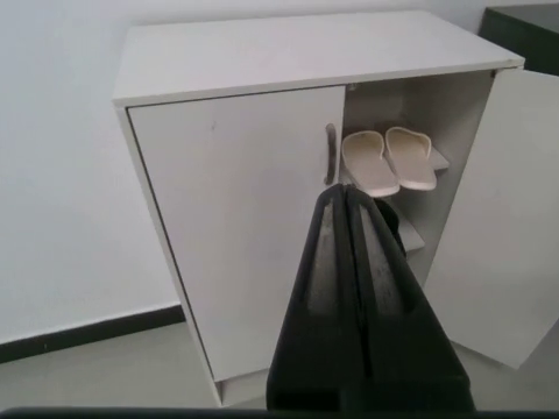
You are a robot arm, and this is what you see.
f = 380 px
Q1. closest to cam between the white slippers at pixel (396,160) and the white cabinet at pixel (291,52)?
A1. the white cabinet

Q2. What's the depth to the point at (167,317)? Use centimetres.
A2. 94.3 centimetres

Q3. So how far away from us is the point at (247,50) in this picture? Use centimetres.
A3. 44.2 centimetres

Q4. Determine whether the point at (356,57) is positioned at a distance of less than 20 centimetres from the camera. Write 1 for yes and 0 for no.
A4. 0

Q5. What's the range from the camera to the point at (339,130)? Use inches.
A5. 16.8 inches

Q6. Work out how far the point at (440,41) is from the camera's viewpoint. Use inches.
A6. 18.6 inches

